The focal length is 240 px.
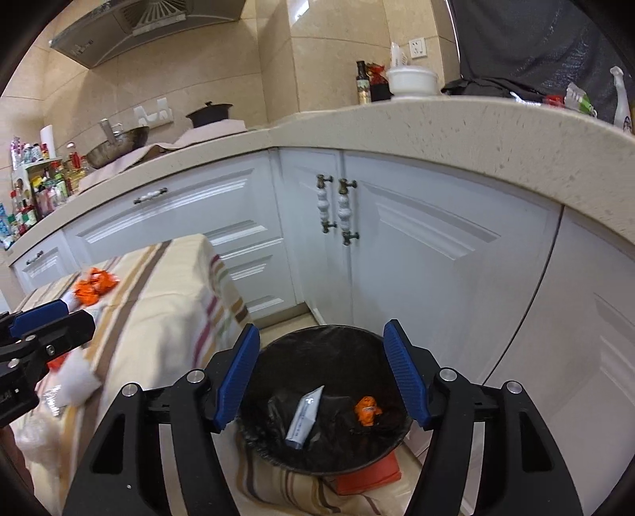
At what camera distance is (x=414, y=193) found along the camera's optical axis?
263 mm

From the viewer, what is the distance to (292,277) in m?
0.949

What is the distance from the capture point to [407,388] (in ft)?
0.258

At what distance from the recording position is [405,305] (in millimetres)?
355

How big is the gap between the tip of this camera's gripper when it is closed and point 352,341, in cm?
30.8

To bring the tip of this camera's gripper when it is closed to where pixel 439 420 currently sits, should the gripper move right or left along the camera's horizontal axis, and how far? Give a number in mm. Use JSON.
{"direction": "right", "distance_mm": 35}

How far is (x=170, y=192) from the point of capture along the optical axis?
1.995 ft

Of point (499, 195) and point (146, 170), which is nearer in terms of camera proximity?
point (499, 195)

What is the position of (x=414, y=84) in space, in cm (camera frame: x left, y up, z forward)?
(-29.0, 56.8, 55.8)

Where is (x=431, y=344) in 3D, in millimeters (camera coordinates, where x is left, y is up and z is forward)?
(-160, -112, 316)

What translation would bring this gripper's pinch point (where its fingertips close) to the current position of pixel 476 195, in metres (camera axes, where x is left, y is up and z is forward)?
(-0.142, 0.102, 0.055)

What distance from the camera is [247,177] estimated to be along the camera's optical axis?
0.698 metres

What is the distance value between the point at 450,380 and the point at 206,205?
30.08 inches

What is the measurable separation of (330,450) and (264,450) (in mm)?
105

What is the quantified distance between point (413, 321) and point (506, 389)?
0.296 metres

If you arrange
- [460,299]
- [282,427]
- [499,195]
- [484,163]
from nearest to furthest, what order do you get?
[484,163] < [499,195] < [460,299] < [282,427]

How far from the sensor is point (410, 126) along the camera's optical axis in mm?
193

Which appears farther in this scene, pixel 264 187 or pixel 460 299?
pixel 264 187

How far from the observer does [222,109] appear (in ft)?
2.485

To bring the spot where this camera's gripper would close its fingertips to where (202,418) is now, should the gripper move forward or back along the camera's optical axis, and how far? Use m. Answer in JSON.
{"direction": "back", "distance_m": 0.073}

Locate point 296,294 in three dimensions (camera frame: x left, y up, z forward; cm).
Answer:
(10.0, -11.1, 99.7)

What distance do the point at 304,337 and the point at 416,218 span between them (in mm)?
280

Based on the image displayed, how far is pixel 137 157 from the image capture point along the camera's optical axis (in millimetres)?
546

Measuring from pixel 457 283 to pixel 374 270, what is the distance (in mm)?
179

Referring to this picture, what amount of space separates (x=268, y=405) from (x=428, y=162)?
431mm

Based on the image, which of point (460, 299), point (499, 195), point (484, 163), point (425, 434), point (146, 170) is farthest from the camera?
point (146, 170)

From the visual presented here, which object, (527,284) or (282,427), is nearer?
(527,284)
